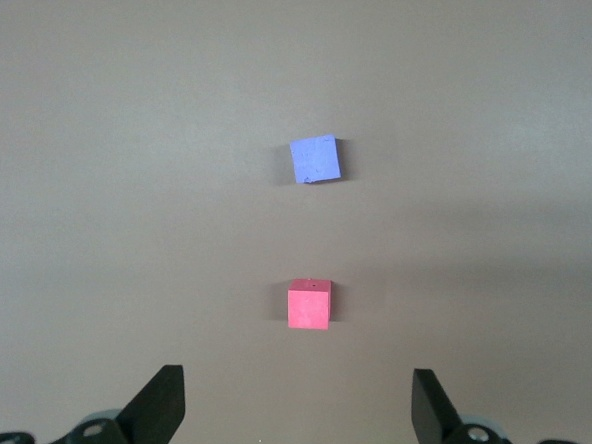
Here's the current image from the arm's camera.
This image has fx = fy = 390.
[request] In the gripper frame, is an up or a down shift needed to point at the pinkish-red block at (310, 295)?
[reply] down
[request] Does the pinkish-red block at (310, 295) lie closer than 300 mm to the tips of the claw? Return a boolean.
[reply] false
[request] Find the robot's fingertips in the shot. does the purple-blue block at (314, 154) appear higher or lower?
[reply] higher
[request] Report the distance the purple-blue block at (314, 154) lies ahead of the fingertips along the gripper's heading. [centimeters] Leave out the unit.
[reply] 38.2
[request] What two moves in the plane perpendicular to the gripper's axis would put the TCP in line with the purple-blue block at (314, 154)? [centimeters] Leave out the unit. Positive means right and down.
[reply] (-0.2, -15.2)
